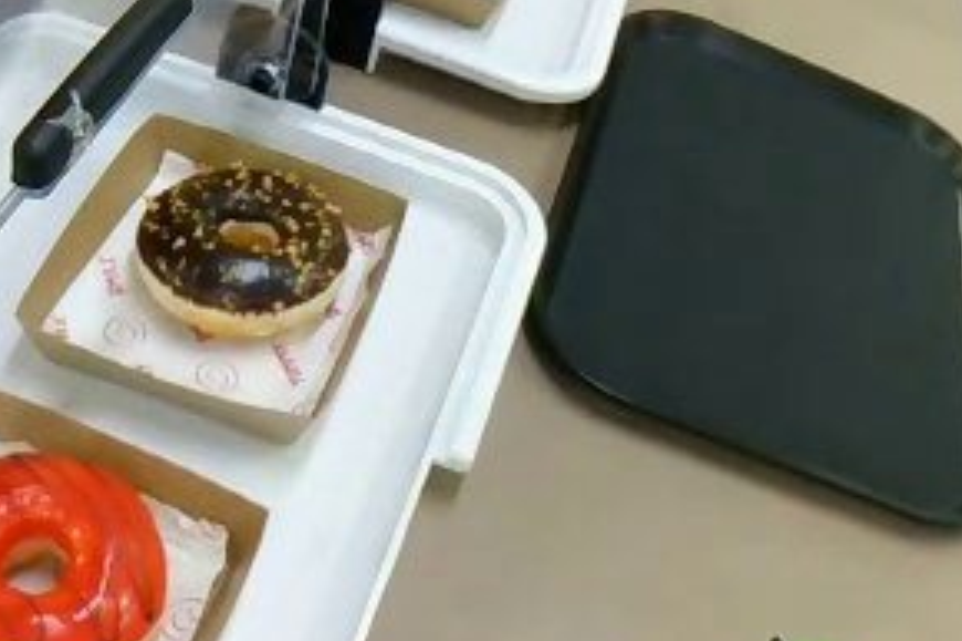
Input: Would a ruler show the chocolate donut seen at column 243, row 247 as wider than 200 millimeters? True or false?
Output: false
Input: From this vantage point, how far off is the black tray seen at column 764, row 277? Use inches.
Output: 24.2 inches
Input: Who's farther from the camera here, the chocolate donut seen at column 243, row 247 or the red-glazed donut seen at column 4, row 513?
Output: the chocolate donut
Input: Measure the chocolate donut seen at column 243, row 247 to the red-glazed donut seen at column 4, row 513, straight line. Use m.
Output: 0.170 meters
